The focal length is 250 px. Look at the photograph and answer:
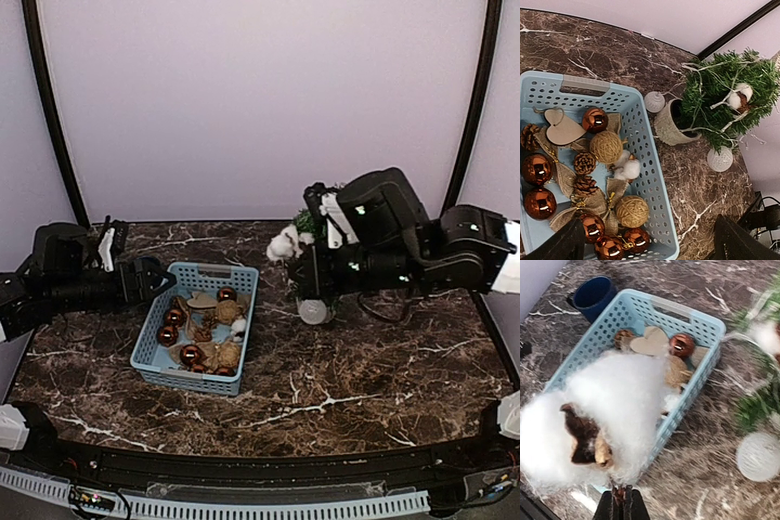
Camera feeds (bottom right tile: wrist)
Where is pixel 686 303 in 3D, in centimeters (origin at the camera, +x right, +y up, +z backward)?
(7.8, 17.5, -48.3)

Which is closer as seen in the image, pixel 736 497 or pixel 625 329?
pixel 736 497

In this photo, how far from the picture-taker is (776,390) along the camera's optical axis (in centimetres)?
20.6

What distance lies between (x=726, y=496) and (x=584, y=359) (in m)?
0.329

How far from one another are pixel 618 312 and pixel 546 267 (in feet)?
1.380

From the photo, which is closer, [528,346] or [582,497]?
[528,346]

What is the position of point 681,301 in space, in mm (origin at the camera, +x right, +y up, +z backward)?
(67, 181, -489)

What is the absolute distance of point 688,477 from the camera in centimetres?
36.2

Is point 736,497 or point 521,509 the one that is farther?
point 521,509

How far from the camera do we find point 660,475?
0.375 metres

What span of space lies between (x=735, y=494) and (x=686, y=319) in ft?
0.927

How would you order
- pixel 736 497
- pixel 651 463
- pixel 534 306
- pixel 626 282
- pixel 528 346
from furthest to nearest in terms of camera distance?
1. pixel 534 306
2. pixel 626 282
3. pixel 651 463
4. pixel 736 497
5. pixel 528 346

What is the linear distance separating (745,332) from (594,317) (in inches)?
13.28

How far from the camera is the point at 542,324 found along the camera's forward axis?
1.924 ft

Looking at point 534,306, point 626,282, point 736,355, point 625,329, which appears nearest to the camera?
point 736,355

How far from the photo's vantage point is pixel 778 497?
31.2cm

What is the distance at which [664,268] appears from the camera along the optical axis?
538 millimetres

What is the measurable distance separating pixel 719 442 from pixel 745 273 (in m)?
0.359

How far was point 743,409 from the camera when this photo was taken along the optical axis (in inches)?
8.92

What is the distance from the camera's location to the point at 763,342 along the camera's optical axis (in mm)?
190

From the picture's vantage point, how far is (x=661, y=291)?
0.514 meters

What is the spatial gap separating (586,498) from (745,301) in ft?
1.532

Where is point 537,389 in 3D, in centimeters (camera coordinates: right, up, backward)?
(-24.6, 0.0, -50.8)
